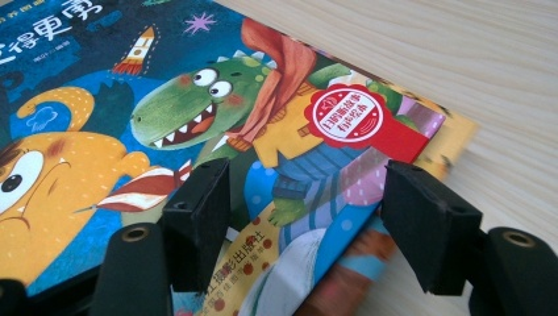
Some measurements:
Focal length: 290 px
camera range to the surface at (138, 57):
163 millimeters
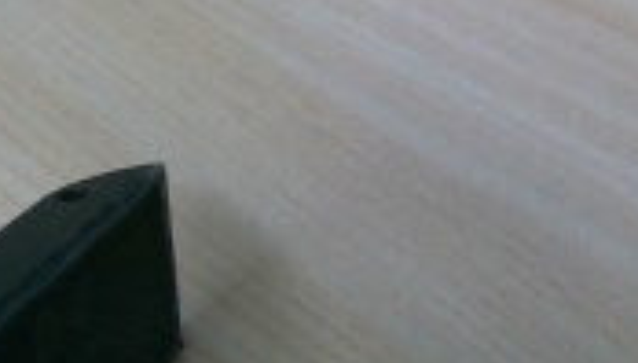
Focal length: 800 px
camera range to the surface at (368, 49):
117 millimeters
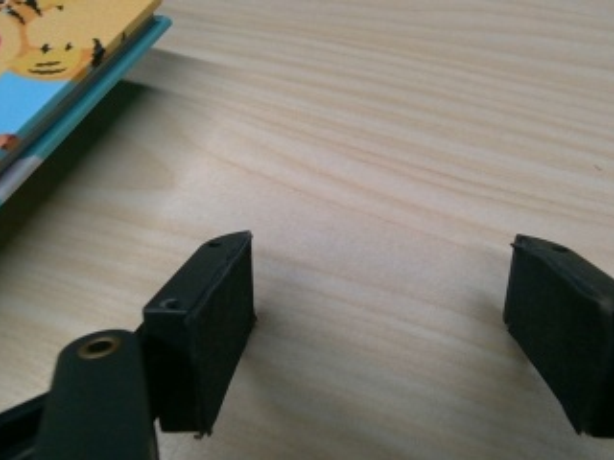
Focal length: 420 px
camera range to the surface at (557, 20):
161 millimeters
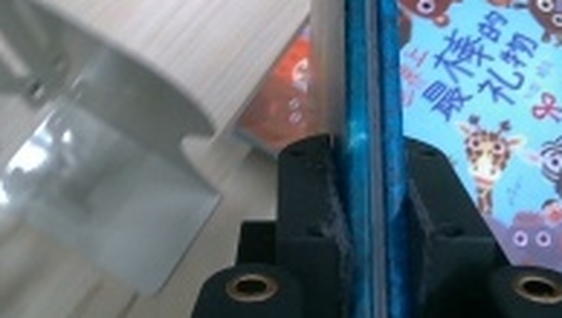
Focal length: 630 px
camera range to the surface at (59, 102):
450 millimeters
